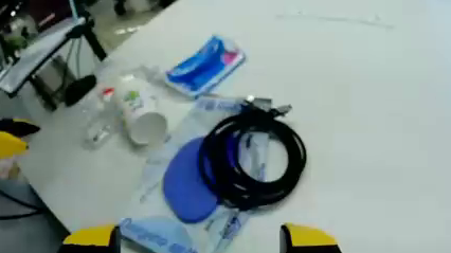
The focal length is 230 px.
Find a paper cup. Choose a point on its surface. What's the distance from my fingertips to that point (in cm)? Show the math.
Where the fingertips would meet: pixel (211, 219), depth ≈ 12.8 cm
Paper cup: pixel (136, 98), depth ≈ 28.6 cm
Forward = object depth - fingertip depth = 28.6 - 12.8 = 15.8 cm
Right of the fingertips ≈ -8.6 cm
Down from the fingertips ≈ -9.3 cm
Straight-line distance = √(forward² + right² + down²) = √(15.8² + (-8.6)² + (-9.3)²) = 20.3 cm
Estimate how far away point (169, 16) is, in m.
0.685
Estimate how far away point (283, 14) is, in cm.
45.0
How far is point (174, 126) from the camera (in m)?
0.310
